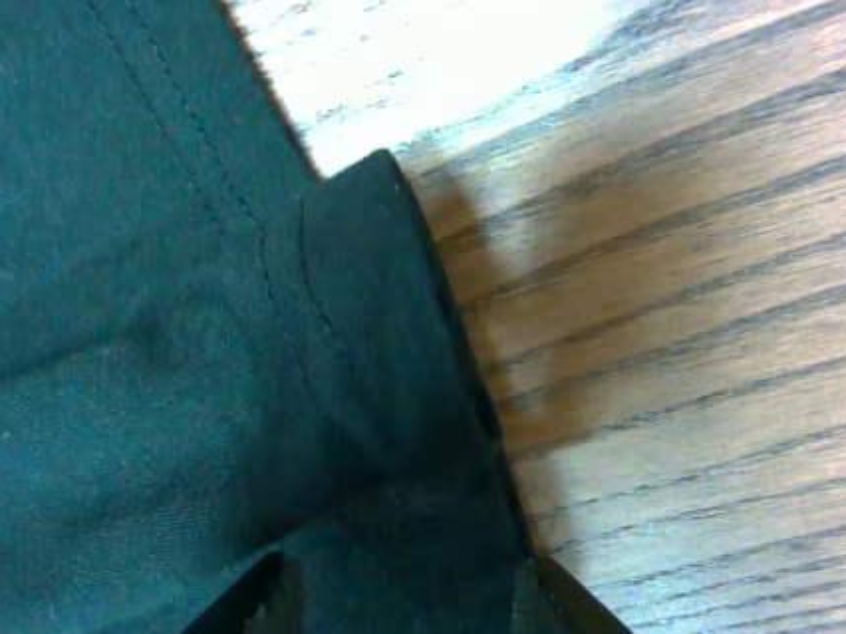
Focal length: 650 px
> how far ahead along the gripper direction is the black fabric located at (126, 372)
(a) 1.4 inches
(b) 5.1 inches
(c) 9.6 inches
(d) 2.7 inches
(a) 1.4 inches
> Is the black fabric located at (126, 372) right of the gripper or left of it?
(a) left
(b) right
(a) left
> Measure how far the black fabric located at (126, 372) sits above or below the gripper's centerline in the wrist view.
Up by 0.7 inches
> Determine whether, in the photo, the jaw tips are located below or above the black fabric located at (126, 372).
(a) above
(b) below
(b) below
